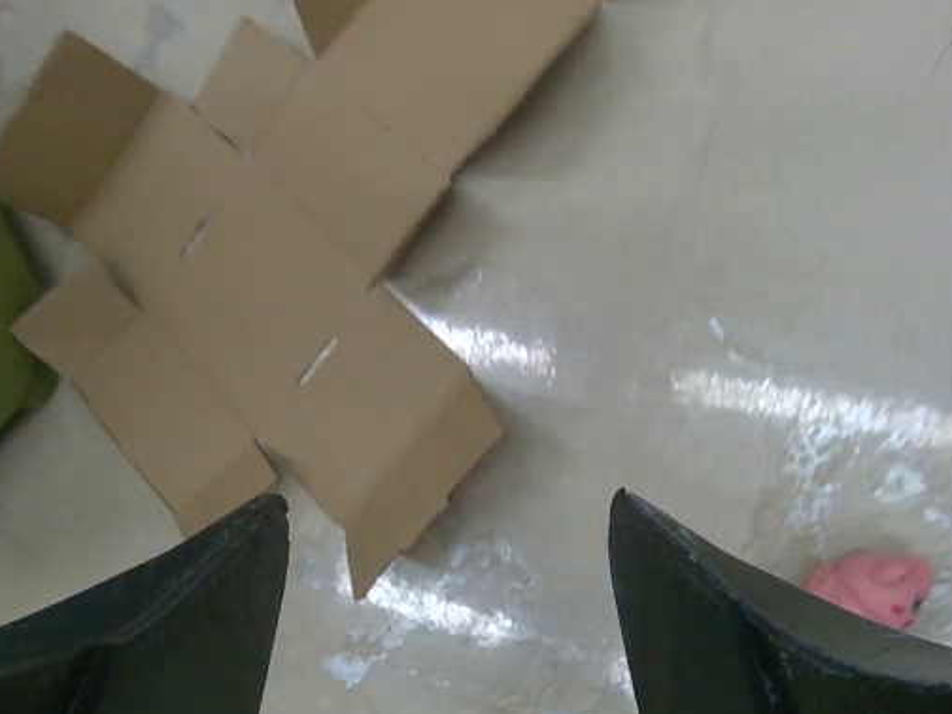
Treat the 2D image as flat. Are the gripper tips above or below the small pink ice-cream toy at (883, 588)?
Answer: above
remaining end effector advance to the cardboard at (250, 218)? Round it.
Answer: about 24 centimeters
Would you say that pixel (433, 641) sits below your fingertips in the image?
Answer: yes
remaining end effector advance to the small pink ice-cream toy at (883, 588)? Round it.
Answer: about 3 centimeters
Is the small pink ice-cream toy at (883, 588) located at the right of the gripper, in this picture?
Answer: yes
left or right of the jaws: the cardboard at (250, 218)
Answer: left
